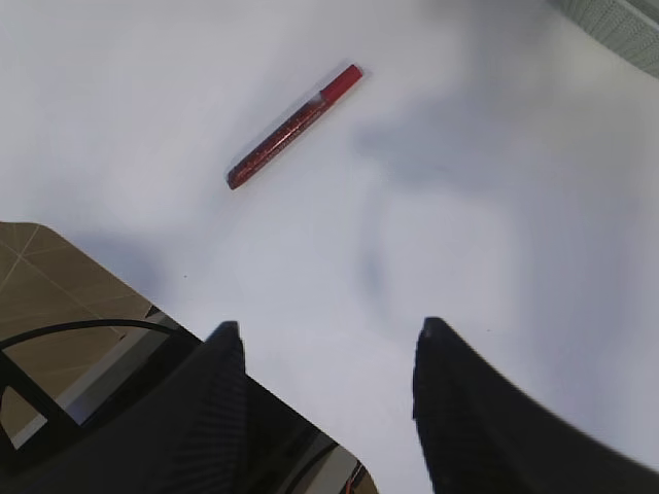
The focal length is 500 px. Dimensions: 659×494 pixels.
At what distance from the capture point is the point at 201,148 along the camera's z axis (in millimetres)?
400

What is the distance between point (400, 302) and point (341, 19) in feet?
0.71

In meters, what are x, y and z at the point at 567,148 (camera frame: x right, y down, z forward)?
(0.163, -0.055, 0.350)

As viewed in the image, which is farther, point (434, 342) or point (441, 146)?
point (441, 146)

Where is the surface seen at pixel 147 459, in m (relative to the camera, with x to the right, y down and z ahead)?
(-0.024, 0.031, 0.067)

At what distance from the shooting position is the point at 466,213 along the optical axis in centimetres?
36.2

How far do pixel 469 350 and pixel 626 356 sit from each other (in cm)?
30.0

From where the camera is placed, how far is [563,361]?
348 mm

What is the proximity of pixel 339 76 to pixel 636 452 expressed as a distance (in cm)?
32.9

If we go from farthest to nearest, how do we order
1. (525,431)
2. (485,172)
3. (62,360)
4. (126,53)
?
(62,360), (126,53), (485,172), (525,431)

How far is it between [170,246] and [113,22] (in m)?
0.19

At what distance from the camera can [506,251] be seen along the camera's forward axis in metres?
0.36

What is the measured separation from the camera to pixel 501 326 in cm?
35.6

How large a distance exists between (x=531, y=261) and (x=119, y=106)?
0.34 meters

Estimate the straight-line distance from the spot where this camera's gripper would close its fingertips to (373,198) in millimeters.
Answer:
260

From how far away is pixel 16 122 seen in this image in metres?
0.43

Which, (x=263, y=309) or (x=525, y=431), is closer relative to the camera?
(x=525, y=431)

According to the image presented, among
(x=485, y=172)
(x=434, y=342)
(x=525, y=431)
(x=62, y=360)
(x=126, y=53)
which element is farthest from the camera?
(x=62, y=360)

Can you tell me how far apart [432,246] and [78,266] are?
3.737 ft

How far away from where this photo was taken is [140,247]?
0.41 meters

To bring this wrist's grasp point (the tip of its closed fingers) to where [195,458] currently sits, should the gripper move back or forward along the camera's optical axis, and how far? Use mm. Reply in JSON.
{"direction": "back", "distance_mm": 40}

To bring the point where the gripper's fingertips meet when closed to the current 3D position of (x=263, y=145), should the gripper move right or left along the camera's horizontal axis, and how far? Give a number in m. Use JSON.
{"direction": "left", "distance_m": 0.050}

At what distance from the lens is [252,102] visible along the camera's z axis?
39.2 cm

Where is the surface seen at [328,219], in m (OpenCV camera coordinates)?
(-0.002, -0.006, 0.380)

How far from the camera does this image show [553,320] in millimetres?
350

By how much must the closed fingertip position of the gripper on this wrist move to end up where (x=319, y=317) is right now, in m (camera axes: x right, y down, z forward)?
(-0.008, 0.042, 0.260)
